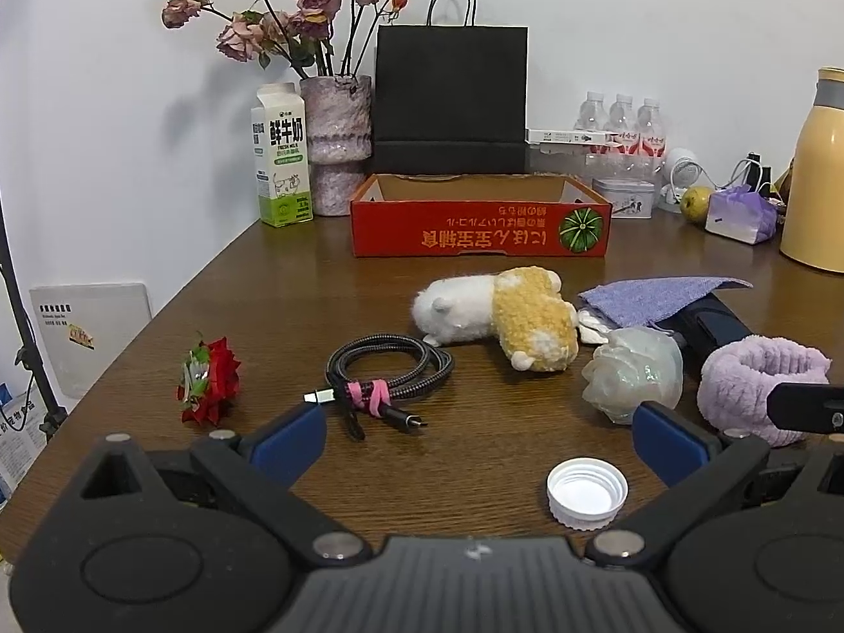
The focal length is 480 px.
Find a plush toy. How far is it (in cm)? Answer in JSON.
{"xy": [534, 324], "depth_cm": 33.1}
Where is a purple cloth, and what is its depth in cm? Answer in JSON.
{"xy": [630, 301], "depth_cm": 40.0}
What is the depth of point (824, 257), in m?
0.591
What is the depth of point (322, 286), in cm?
50.4
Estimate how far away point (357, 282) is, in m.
0.516
